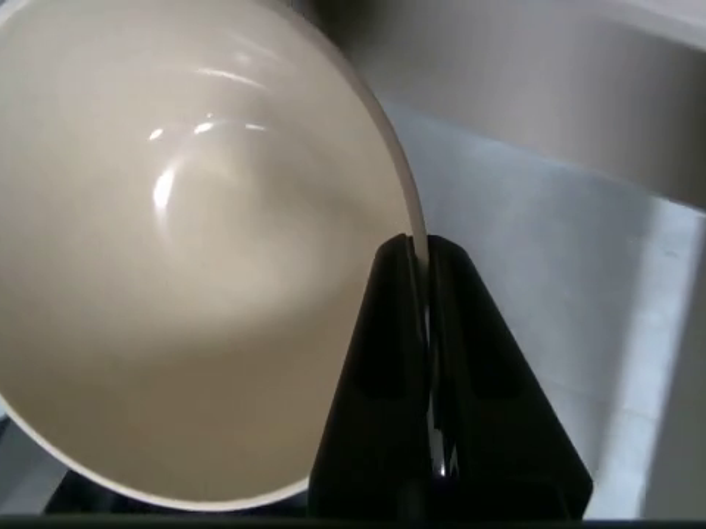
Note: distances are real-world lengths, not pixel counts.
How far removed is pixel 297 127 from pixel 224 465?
0.118 metres

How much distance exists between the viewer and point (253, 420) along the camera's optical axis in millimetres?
179

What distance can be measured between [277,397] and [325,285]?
0.045m

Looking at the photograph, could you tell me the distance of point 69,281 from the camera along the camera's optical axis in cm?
18.8

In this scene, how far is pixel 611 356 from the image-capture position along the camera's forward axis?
58.1 cm

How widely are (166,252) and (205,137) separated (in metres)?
0.049

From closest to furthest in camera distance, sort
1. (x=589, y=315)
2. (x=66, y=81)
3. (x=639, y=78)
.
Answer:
1. (x=66, y=81)
2. (x=639, y=78)
3. (x=589, y=315)

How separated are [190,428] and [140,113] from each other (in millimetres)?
115

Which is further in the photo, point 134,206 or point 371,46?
point 371,46

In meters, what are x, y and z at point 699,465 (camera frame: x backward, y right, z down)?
(-0.415, 0.312, 0.181)

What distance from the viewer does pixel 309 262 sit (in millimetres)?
191

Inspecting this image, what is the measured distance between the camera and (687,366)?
45.8cm

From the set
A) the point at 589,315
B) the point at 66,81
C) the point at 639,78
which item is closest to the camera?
the point at 66,81

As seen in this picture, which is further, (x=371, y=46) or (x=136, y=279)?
(x=371, y=46)

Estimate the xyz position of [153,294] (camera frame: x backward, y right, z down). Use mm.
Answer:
(-199, -78, 12)

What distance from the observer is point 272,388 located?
0.185 m

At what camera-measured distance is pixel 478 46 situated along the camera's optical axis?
17.50 inches

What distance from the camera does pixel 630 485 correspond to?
0.597 metres

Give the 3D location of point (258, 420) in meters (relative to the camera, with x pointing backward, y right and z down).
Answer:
(-0.178, -0.034, 0.057)

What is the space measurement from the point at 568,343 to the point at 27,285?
0.568m

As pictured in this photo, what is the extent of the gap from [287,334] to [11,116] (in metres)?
0.119

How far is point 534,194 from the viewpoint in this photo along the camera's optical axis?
0.572 m

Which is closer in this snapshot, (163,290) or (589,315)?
(163,290)
